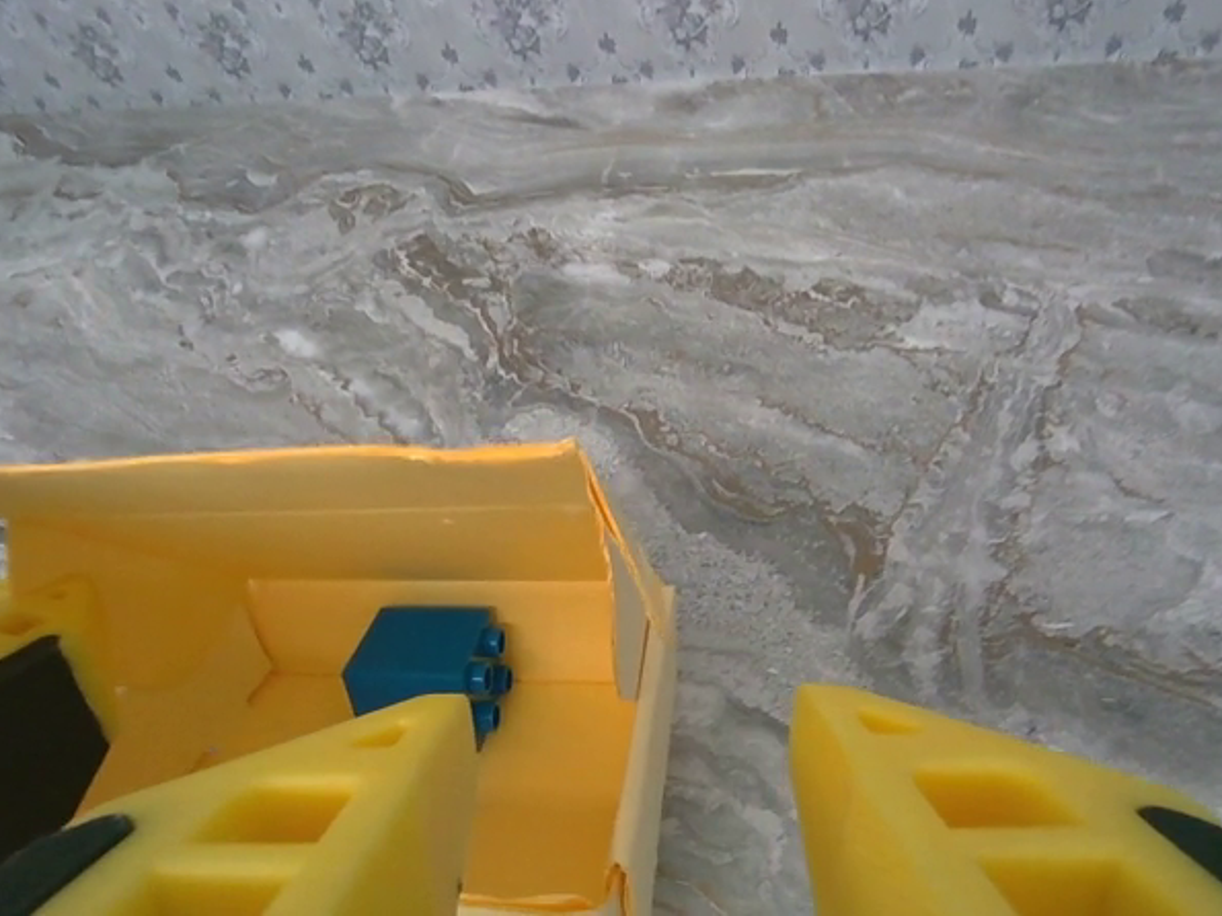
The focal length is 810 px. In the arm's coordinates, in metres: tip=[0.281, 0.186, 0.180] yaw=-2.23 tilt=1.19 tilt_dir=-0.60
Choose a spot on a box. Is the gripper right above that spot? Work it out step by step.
Box: pixel (549, 773)
Spot straight below the gripper: below the picture
Error right in the picture ≈ -0.049 m
Error up in the picture ≈ 0.050 m
Picture right, in the arm's axes = (cos(yaw), sin(yaw)) = (cos(-2.23), sin(-2.23)) = (-0.612, -0.790)
Picture up, in the arm's axes = (-sin(yaw), cos(yaw)) = (0.790, -0.612)
Move = error right × picture right + error up × picture up = -0.049 × (-0.612, -0.790) + 0.050 × (0.790, -0.612) = (0.069, 0.008) m
Target = tip + move = (0.281, 0.186) + (0.069, 0.008) = (0.350, 0.194) m
Distance to move = √(0.069² + 0.008²) = 0.069 m
Lined up (within 0.02 m)? 0.069 ≥ 0.02, so no
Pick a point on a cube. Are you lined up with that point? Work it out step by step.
Cube: pixel (428, 660)
Spot straight below the gripper: below the picture
Error right in the picture ≈ -0.080 m
Error up in the picture ≈ 0.075 m
Picture right, in the arm's axes = (cos(yaw), sin(yaw)) = (cos(-2.23), sin(-2.23)) = (-0.612, -0.790)
Picture up, in the arm's axes = (-sin(yaw), cos(yaw)) = (0.790, -0.612)
Move = error right × picture right + error up × picture up = -0.080 × (-0.612, -0.790) + 0.075 × (0.790, -0.612) = (0.108, 0.017) m
Target = tip + move = (0.281, 0.186) + (0.108, 0.017) = (0.389, 0.203) m
Distance to move = √(0.108² + 0.017²) = 0.109 m
Lined up (within 0.02 m)? 0.109 ≥ 0.02, so no
